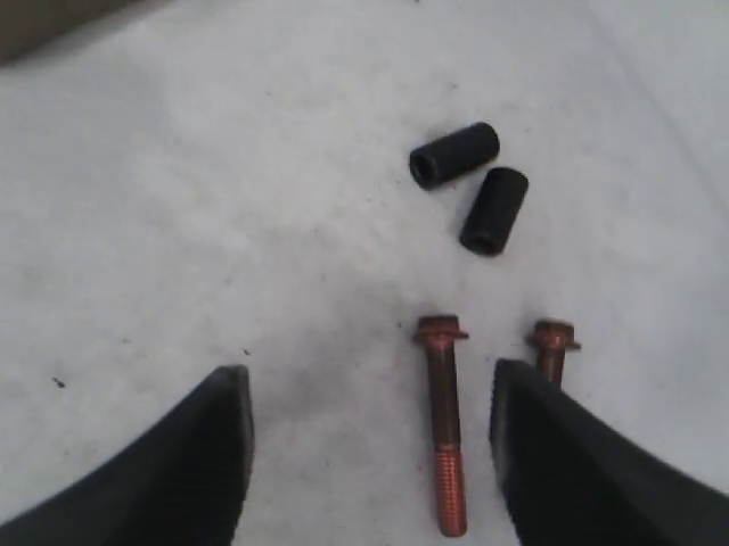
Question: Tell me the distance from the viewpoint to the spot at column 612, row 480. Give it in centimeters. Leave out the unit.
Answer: 7.4

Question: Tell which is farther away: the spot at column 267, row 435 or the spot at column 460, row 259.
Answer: spot at column 460, row 259

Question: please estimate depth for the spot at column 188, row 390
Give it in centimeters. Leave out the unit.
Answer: 17.6

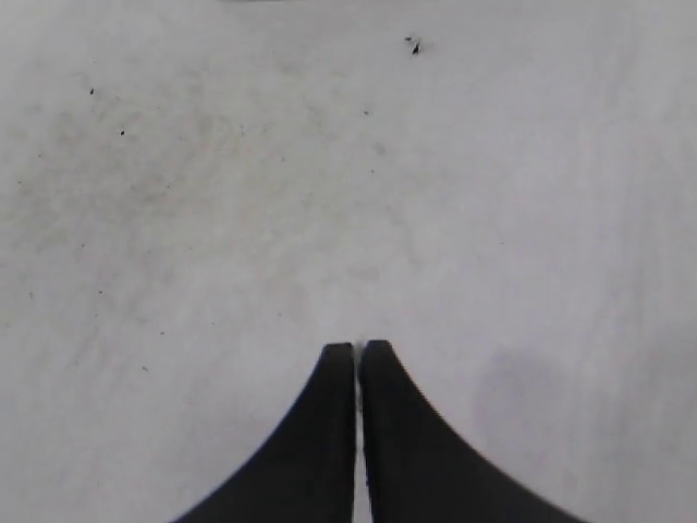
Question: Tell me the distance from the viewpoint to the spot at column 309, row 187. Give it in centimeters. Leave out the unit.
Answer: 24.9

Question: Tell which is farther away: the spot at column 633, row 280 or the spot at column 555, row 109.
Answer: spot at column 555, row 109

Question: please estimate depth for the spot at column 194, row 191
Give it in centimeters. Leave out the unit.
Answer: 26.6

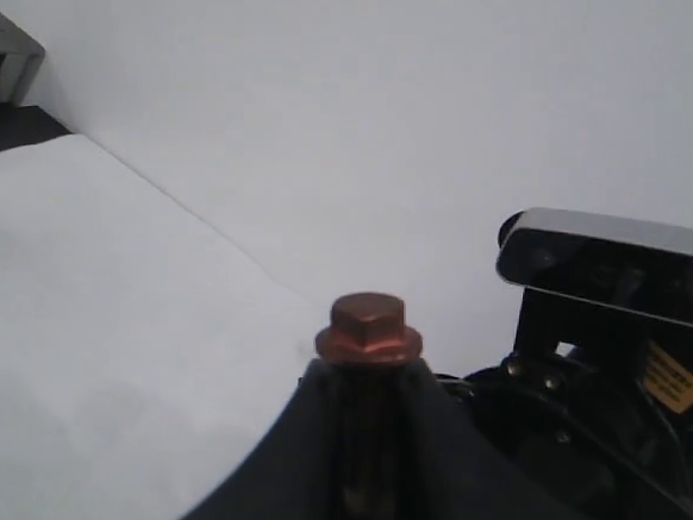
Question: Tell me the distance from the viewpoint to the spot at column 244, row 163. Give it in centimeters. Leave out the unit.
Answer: 69.7

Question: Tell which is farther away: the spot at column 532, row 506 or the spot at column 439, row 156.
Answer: spot at column 439, row 156

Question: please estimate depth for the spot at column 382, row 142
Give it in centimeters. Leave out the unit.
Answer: 64.2

